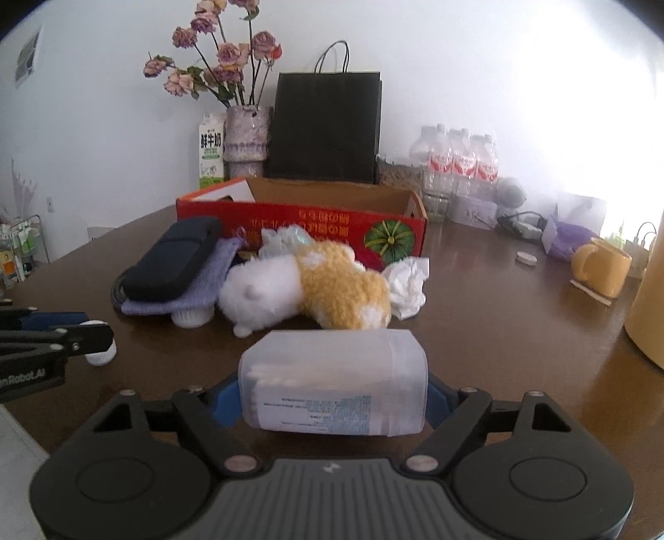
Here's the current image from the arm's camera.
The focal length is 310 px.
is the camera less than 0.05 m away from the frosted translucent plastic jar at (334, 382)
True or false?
false
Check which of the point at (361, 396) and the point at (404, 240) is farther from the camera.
the point at (404, 240)
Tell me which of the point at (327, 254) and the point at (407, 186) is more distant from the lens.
the point at (407, 186)
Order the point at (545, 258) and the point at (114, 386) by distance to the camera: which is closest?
the point at (114, 386)
